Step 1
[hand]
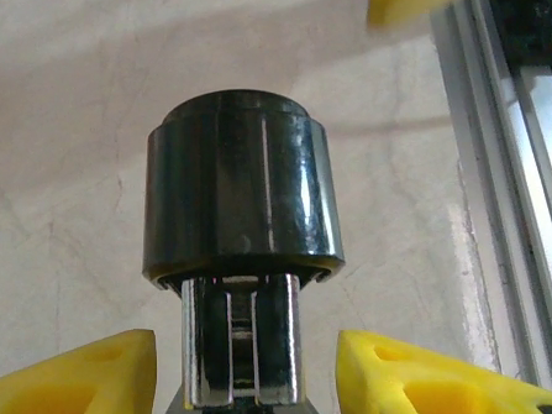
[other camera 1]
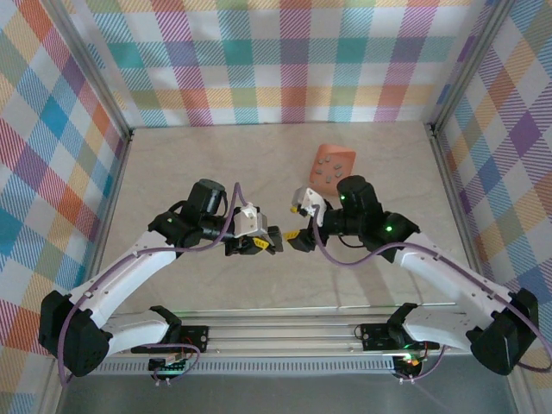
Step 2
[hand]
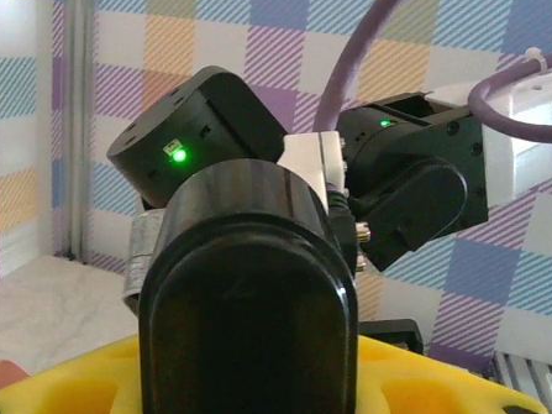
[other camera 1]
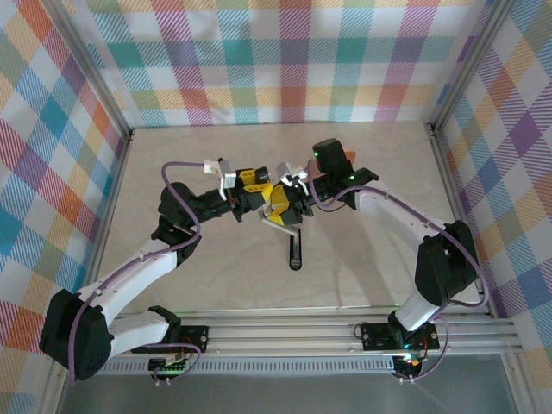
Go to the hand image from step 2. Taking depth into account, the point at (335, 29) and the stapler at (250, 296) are twenty-seven inches apart.
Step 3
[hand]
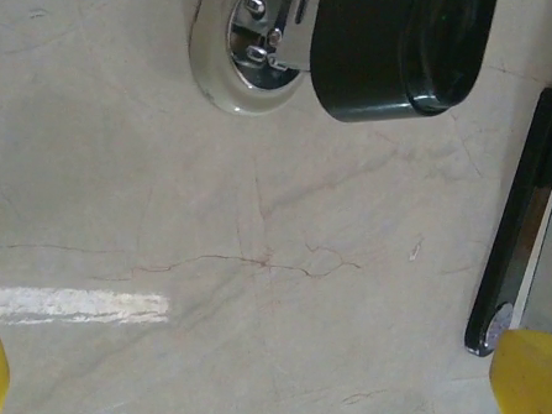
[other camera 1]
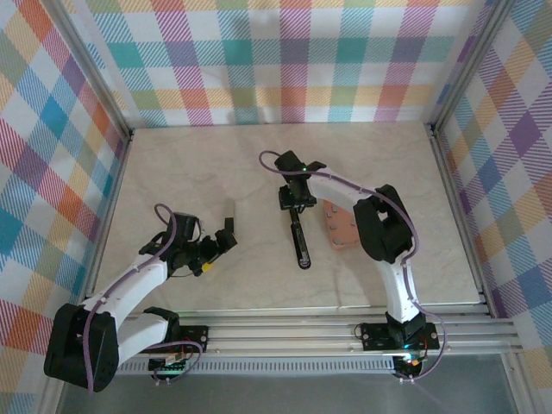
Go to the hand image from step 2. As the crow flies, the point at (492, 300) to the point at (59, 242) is twenty-nine inches.
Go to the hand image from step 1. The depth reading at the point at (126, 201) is thirteen inches.
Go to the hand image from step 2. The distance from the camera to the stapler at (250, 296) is two inches.
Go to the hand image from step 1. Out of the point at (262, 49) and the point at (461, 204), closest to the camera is the point at (461, 204).
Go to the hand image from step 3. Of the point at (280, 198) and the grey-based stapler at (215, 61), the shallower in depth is the grey-based stapler at (215, 61).
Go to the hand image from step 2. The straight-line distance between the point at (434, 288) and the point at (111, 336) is nineteen inches.
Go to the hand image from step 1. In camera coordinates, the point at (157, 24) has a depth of sixteen inches.
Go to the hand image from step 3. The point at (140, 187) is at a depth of five inches.
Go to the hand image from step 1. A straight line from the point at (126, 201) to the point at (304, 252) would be eleven inches long.
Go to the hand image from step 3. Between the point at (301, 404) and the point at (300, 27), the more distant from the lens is the point at (301, 404).
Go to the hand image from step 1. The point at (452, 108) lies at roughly fourteen inches from the camera.
